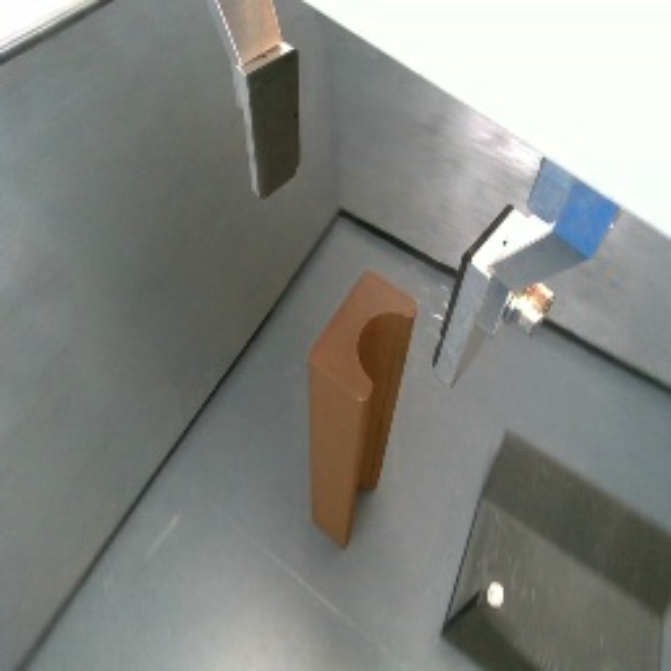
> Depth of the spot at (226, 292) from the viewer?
About 338 millimetres.
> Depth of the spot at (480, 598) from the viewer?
About 199 millimetres.
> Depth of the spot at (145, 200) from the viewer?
About 298 millimetres.
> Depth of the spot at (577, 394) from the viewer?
About 341 millimetres.
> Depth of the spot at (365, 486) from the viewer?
About 298 millimetres.
